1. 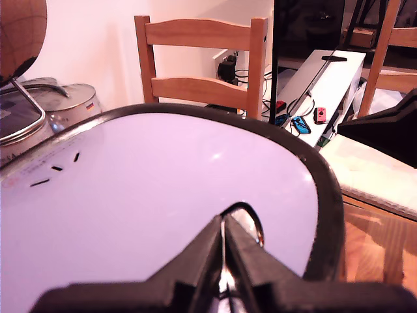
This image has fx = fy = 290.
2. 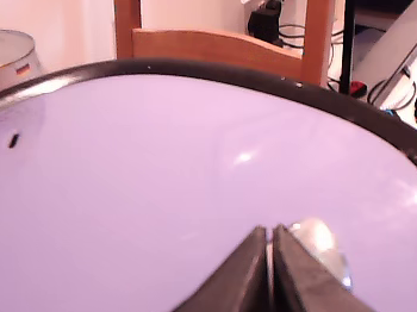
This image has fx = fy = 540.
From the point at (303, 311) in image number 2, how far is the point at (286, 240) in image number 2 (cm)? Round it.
3 centimeters.
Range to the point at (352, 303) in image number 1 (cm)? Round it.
5 centimeters.
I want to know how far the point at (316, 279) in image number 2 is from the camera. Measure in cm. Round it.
10 centimeters.
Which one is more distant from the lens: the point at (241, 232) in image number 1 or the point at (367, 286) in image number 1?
The point at (241, 232) in image number 1.
